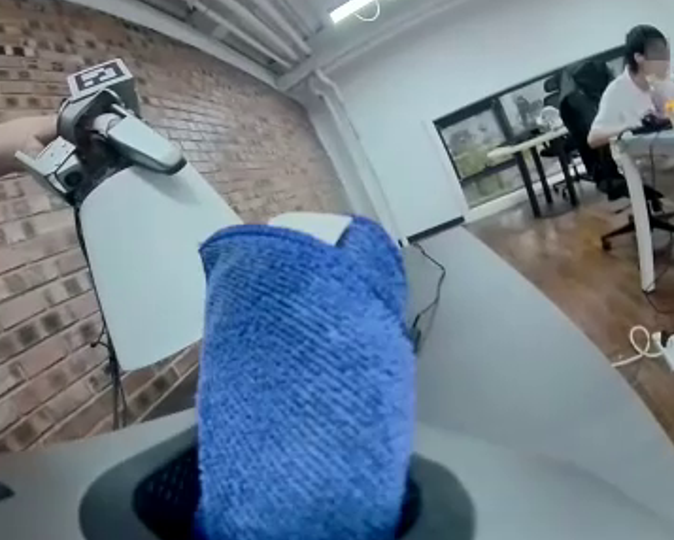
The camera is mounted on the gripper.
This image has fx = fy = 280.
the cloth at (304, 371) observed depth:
0.062 m
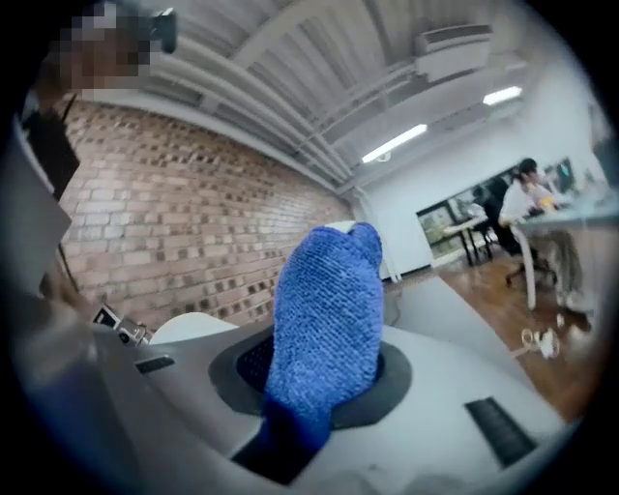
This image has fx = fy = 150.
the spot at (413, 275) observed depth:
3.067 m
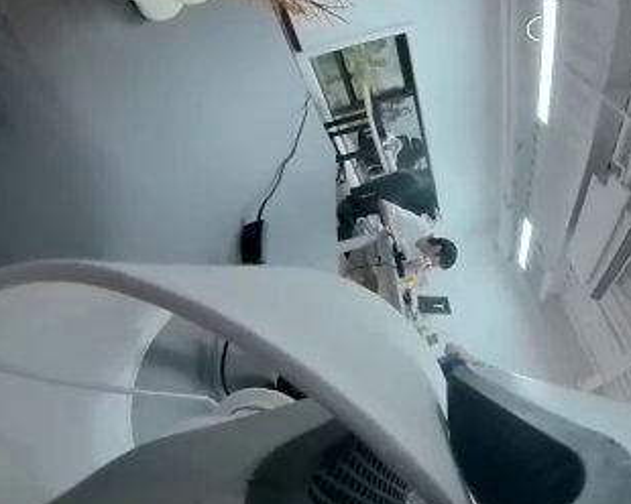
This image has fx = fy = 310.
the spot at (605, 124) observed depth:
1.655 m
